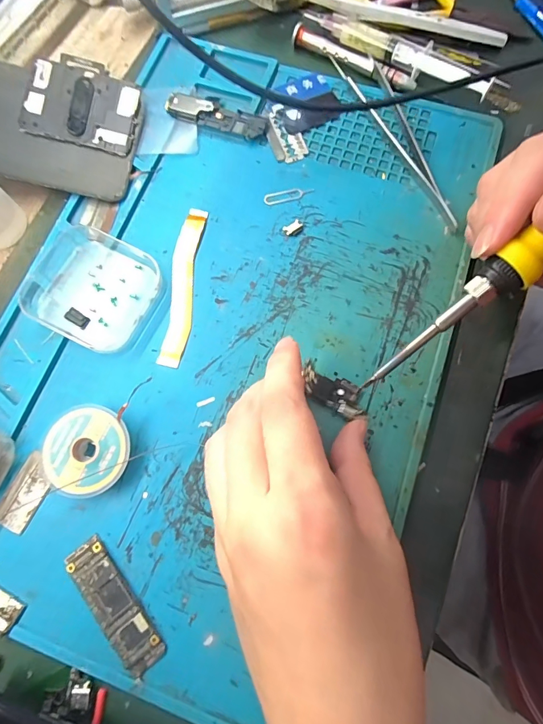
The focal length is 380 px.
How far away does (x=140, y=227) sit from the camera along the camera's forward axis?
0.793 ft

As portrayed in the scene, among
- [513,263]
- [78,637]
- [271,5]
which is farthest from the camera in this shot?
[271,5]

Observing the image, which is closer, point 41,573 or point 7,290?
point 41,573

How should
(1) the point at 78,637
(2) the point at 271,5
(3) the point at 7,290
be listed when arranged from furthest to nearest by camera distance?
(2) the point at 271,5 > (3) the point at 7,290 > (1) the point at 78,637

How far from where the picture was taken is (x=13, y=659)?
0.185 m

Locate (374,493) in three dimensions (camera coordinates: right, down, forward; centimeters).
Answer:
(4.6, 5.9, 17.0)

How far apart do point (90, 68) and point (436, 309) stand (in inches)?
10.45

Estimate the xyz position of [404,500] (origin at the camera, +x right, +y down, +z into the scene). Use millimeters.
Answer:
(68, 71, 197)

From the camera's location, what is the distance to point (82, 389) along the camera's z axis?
21.5 cm

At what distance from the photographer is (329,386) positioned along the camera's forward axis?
21.1 cm

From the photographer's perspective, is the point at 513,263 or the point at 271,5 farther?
the point at 271,5

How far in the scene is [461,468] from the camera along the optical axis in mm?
205

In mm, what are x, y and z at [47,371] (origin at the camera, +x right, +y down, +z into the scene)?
(-129, 6, 220)

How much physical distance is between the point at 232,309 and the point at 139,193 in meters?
0.099

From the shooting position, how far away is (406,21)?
0.262 m

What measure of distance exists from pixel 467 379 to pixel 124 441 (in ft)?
0.623

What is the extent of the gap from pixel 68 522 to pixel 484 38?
0.405 metres

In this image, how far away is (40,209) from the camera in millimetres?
249

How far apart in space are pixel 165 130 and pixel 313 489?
0.250 meters

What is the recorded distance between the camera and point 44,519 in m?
0.198

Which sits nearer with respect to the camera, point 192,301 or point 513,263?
point 513,263

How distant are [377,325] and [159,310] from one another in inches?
5.07

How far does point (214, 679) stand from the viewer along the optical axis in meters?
0.179
